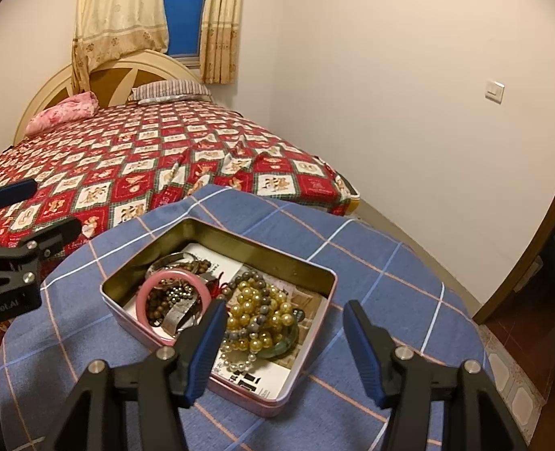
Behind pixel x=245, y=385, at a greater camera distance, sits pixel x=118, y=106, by 134.9 cm.
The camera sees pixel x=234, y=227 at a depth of 35.0 cm.
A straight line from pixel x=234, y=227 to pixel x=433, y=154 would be 114.1 cm long.
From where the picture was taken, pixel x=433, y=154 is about 102.9 cm away.
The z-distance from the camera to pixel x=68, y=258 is 25.2 cm.
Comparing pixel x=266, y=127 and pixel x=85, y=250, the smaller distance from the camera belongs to pixel x=85, y=250.
